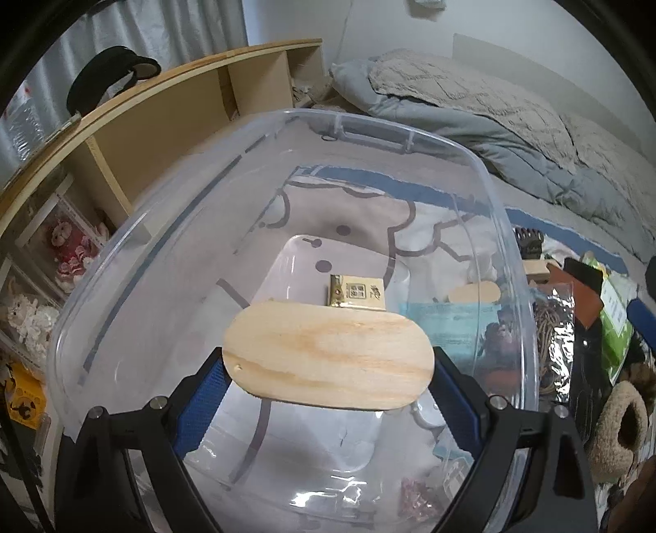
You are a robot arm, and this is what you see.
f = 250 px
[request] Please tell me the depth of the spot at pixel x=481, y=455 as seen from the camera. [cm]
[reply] About 4.6 centimeters from the camera.
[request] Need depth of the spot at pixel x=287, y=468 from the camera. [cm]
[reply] Roughly 21.5 centimeters.
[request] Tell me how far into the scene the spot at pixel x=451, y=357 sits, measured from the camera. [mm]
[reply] Around 254 millimeters.
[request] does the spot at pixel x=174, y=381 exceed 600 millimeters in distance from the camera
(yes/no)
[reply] no
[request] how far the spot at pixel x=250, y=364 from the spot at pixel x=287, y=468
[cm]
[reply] They're about 20.7 centimeters apart.
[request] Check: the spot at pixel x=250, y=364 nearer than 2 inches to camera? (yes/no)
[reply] no
